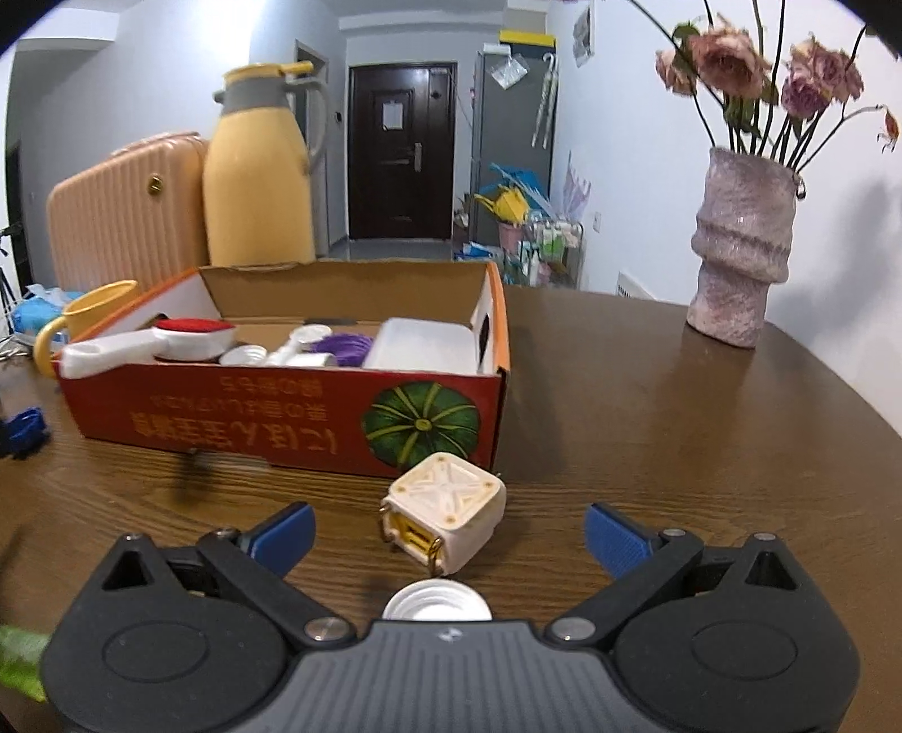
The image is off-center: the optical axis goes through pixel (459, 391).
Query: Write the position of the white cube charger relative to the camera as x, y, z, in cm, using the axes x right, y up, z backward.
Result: (-0.4, -4.3, -17.1)
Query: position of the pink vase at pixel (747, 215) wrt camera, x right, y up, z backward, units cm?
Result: (33.1, 21.6, -34.9)
